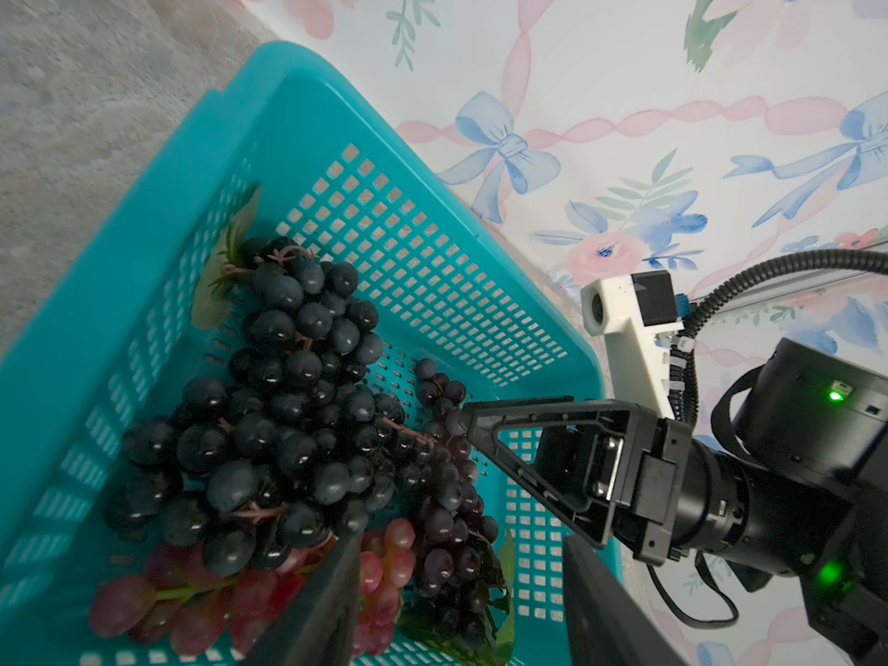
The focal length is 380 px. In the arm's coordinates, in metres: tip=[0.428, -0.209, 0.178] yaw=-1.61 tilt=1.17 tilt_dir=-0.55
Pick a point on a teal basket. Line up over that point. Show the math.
Teal basket: pixel (102, 361)
Spot straight below the gripper: (263, 545)
Gap right in the picture ≈ -0.075 m
Gap up in the picture ≈ 0.039 m
Picture right, in the arm's axes = (cos(yaw), sin(yaw)) = (cos(-1.61), sin(-1.61)) = (-0.039, -0.999)
Picture up, in the arm's axes = (-sin(yaw), cos(yaw)) = (0.999, -0.039)
Move = gap right × picture right + gap up × picture up = -0.075 × (-0.039, -0.999) + 0.039 × (0.999, -0.039) = (0.042, 0.073) m
Goal = tip + move = (0.428, -0.209) + (0.042, 0.073) = (0.470, -0.136) m
Length of the move = √(0.042² + 0.073²) = 0.084 m
Lined up before the move (within 0.02 m)? 0.084 ≥ 0.02, so no
